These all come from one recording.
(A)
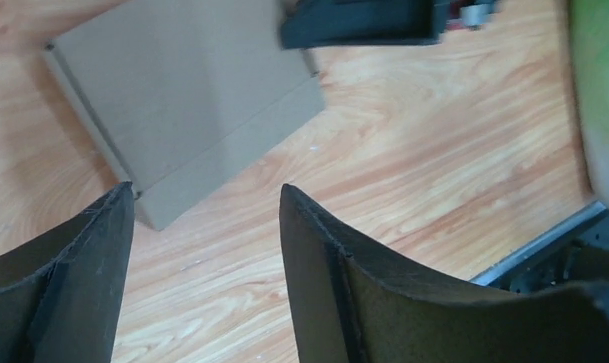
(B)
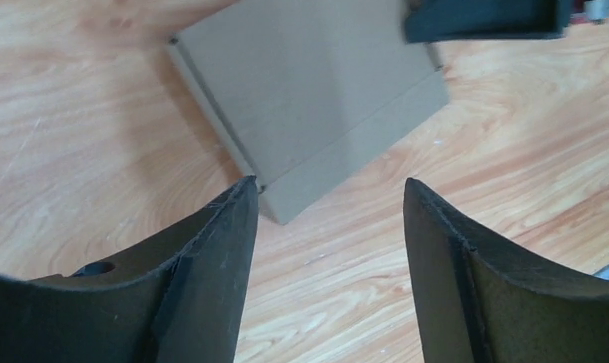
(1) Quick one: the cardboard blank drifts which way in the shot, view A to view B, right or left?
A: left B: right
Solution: B: right
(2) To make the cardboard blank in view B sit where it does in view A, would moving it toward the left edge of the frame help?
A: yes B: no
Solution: A: yes
